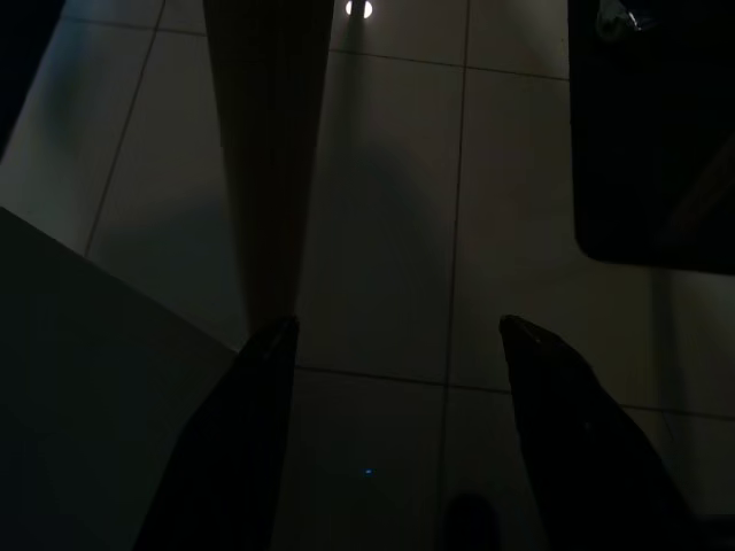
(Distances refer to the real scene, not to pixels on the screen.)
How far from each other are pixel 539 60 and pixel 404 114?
0.288 metres

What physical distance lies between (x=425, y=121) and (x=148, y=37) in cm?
52.8

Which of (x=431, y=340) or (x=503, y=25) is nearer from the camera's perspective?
(x=431, y=340)

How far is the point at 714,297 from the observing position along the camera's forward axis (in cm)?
77.4

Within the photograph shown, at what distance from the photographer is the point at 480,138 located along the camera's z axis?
82.9 cm

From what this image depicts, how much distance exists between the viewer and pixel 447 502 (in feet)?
2.042

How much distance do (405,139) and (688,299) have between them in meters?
0.543

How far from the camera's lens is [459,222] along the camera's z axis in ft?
2.553

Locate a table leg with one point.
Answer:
(267, 150)

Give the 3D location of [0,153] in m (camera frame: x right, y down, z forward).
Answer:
(-0.622, -0.203, 0.781)

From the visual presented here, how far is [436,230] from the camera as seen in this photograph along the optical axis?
77.1 cm

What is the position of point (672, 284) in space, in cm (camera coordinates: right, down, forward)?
(50.1, 1.6, 77.5)

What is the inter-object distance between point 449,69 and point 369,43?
0.158 metres

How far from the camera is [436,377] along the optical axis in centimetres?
67.9

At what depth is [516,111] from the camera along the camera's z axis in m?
0.848

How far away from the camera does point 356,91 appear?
2.772 ft
